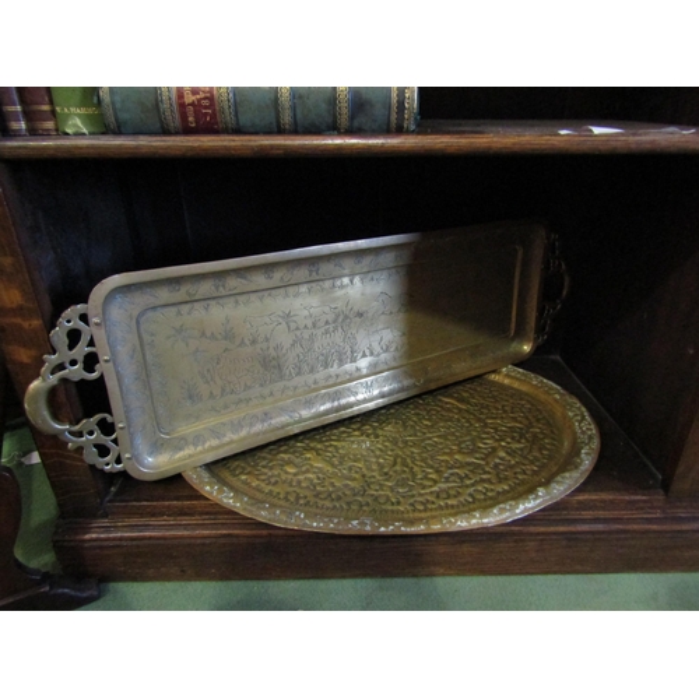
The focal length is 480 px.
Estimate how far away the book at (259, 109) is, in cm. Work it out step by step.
Opposite edges: (100, 109), (419, 109)
True span: about 36.6 cm
Span in pixels = 419 - 100 = 319 px
Distance = focal length * true span / span in pixels = 480 * 36.6 / 319 = 55.1 cm
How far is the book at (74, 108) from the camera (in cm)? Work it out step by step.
Opposite edges: (50, 88), (105, 132)
True span: about 8.1 cm
Span in pixels = sqrt((105 - 50)^2 + (132 - 88)^2) = 70 px
Distance = focal length * true span / span in pixels = 480 * 8.1 / 70 = 55.5 cm
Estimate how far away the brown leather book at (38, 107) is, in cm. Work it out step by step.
Opposite edges: (33, 86), (43, 135)
True span: about 5.6 cm
Span in pixels = sqrt((43 - 33)^2 + (135 - 86)^2) = 50 px
Distance = focal length * true span / span in pixels = 480 * 5.6 / 50 = 53.8 cm
